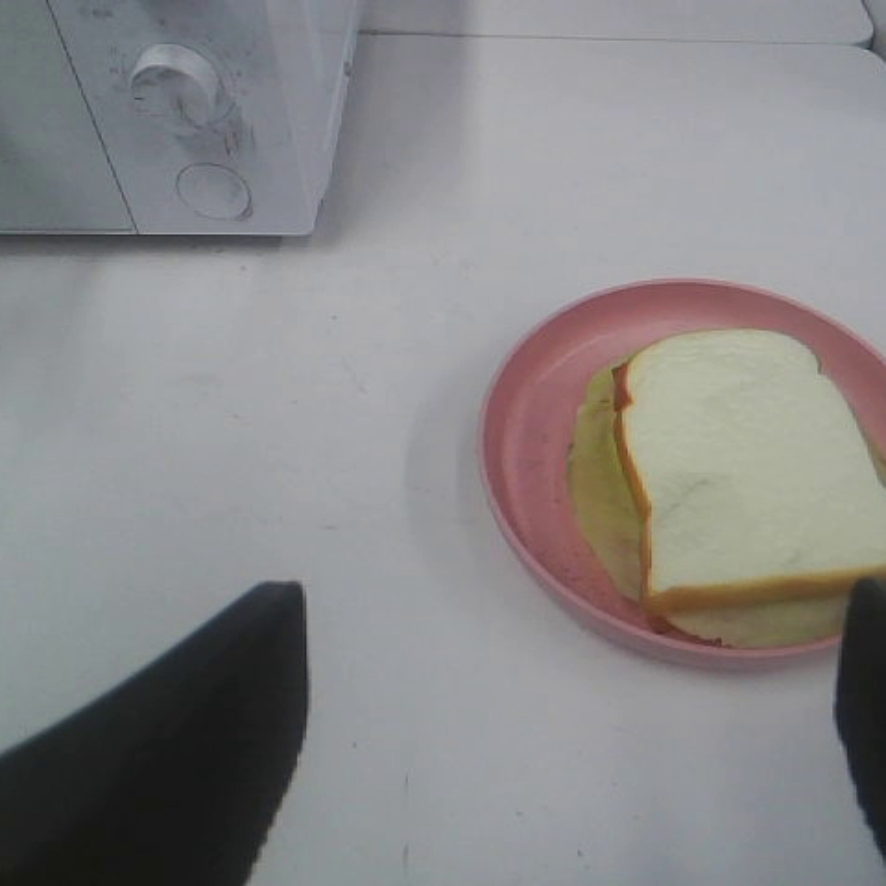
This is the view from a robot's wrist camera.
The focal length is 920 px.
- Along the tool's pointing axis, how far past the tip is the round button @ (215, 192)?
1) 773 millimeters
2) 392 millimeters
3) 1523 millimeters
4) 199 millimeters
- 2
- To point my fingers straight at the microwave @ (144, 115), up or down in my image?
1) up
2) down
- 1
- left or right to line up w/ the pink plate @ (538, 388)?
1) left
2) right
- 1
